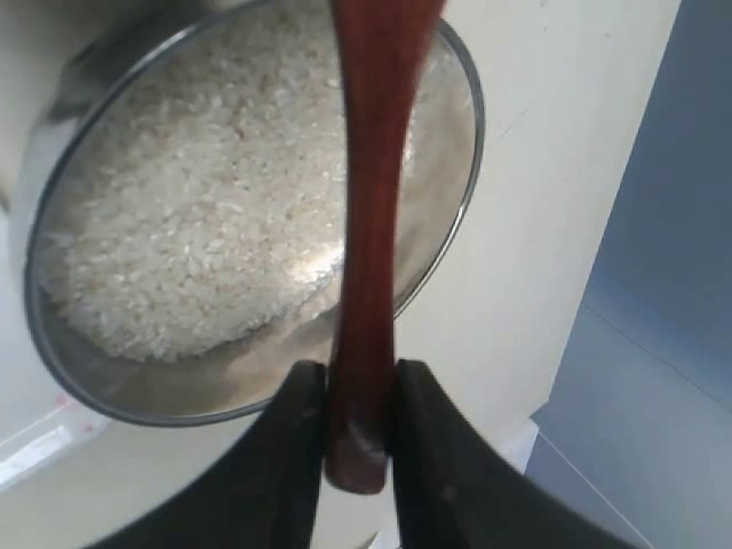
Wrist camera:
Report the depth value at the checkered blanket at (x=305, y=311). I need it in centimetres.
There isn't a checkered blanket in this view.

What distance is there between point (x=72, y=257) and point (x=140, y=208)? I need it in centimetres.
2.0 cm

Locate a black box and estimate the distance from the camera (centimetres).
I don't see a black box.

